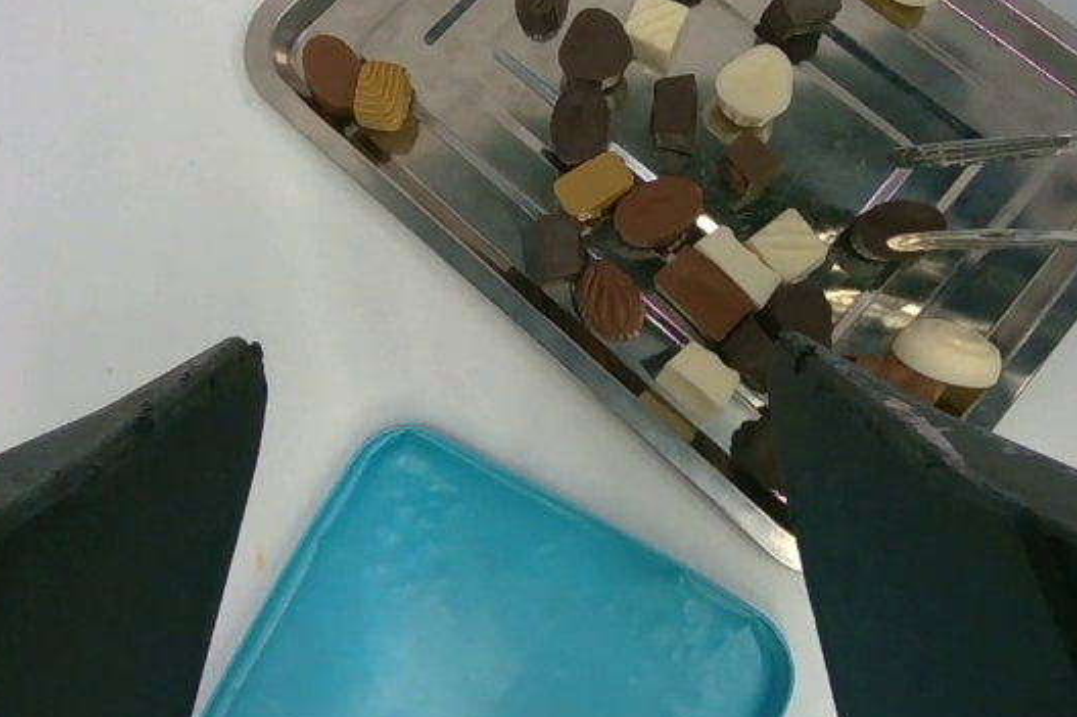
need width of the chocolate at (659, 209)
36 millimetres.

